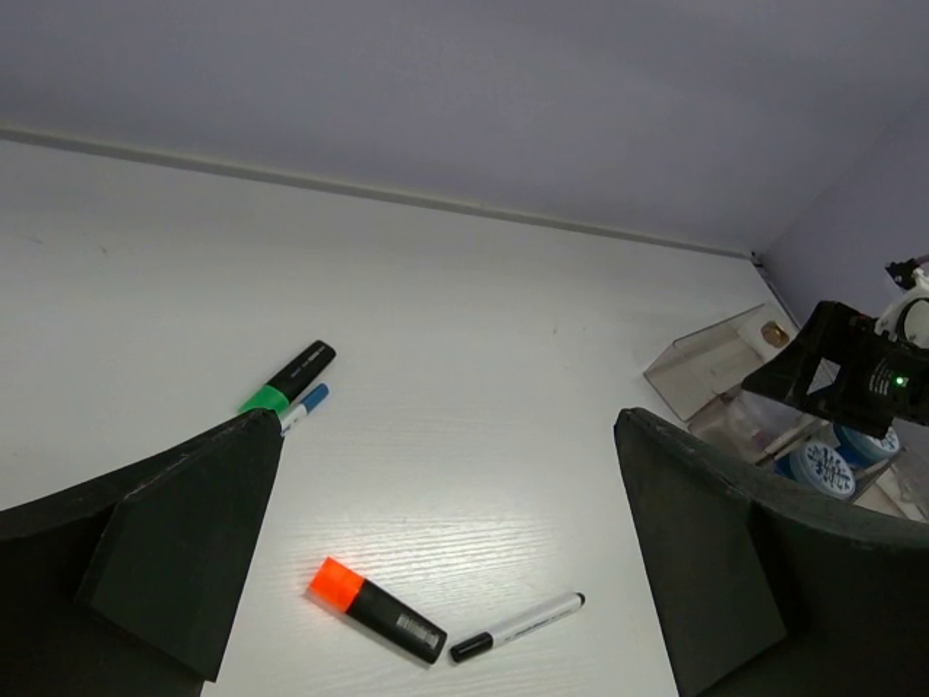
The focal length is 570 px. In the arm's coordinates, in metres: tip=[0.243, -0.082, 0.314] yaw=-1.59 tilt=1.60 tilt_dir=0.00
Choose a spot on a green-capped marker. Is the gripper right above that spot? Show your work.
Green-capped marker: pixel (286, 397)
Spot straight below the gripper: (301, 672)
Gap right in the image ≈ -0.052 m
Gap up in the image ≈ 0.199 m
Image right, in the arm's axes = (cos(yaw), sin(yaw)) = (cos(-1.59), sin(-1.59)) = (-0.019, -1.000)
Image up, in the arm's axes = (-sin(yaw), cos(yaw)) = (1.000, -0.019)
Move = gap right × image right + gap up × image up = -0.052 × (-0.019, -1.000) + 0.199 × (1.000, -0.019) = (0.200, 0.048) m
Goal = tip + move = (0.243, -0.082) + (0.200, 0.048) = (0.443, -0.034) m
Length of the move = √(0.200² + 0.048²) = 0.206 m
Lined up (within 0.02 m)? 0.206 ≥ 0.02, so no
